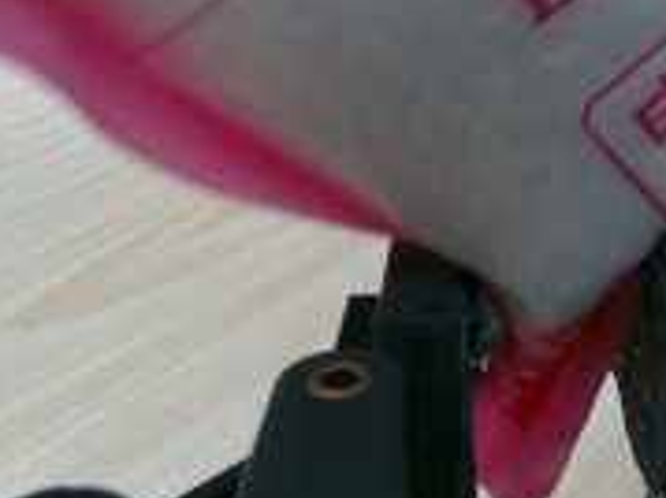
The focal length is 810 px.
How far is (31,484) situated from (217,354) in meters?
0.042

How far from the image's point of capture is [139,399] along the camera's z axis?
178 millimetres

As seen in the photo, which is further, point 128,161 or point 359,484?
point 128,161

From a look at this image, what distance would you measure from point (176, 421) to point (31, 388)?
0.106 feet

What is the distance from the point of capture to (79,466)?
0.167 m

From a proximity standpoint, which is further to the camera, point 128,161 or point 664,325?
point 128,161

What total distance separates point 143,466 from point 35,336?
4.6cm

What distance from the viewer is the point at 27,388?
18.2cm

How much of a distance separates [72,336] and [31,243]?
37 millimetres

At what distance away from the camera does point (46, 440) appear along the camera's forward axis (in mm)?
172

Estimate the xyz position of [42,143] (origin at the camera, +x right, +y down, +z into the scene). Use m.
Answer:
(-0.083, -0.032, 0.252)

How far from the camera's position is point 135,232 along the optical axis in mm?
219

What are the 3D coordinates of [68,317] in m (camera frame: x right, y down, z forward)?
(-0.058, 0.015, 0.197)

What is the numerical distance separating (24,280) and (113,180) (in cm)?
4.1

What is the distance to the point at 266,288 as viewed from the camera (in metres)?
0.200

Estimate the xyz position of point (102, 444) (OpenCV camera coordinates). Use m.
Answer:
(-0.044, 0.038, 0.171)

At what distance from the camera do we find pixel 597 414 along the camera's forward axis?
6.56 inches

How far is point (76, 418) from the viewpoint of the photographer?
176 millimetres

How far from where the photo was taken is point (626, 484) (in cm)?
15.4
